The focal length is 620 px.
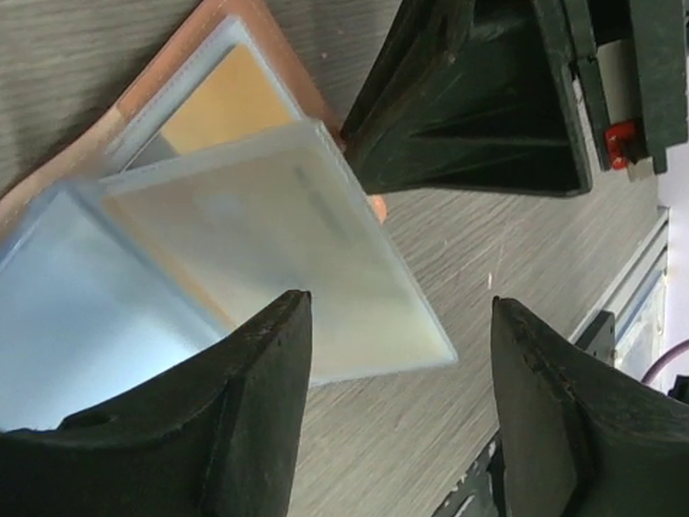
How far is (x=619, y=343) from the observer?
0.520 m

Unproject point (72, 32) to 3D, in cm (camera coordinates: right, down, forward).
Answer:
(-6.1, -5.1, 14.3)

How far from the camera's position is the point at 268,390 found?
0.105 metres

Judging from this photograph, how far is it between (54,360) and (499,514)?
0.301m

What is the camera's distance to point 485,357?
33.2 centimetres

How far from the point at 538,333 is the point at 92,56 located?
11.7cm

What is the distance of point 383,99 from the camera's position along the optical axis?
172 millimetres

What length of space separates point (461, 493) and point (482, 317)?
0.096 m

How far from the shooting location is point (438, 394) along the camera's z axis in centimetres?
29.7

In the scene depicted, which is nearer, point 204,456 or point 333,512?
point 204,456

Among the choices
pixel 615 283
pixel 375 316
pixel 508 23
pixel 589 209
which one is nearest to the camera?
pixel 508 23

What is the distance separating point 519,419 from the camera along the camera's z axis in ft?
0.348

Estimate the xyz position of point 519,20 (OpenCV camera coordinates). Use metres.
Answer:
(0.037, -0.050, 0.125)

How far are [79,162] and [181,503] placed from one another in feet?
0.330

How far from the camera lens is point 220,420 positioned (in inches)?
3.20

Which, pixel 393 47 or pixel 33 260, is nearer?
pixel 33 260

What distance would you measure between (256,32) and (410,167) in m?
0.059

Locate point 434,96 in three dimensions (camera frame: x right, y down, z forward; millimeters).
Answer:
(24, -42, 158)

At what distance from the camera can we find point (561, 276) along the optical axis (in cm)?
40.2

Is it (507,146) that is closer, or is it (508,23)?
(508,23)

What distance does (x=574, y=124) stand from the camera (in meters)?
0.147

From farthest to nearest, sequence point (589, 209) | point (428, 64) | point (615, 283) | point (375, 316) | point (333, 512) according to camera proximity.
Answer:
1. point (615, 283)
2. point (589, 209)
3. point (333, 512)
4. point (375, 316)
5. point (428, 64)
